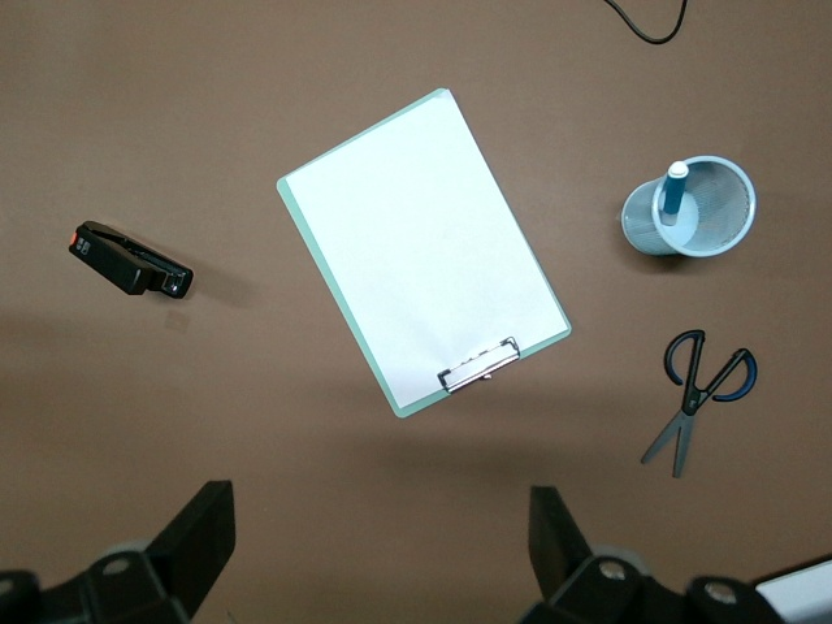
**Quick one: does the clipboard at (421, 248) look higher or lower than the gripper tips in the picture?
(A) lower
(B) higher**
(B)

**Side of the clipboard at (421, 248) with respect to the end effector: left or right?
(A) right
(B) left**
(A)

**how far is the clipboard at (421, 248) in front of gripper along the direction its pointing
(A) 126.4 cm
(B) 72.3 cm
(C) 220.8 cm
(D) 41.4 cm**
(D)

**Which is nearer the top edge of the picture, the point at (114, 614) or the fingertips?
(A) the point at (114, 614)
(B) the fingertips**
(B)

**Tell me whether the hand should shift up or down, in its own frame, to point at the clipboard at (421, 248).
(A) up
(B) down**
(A)

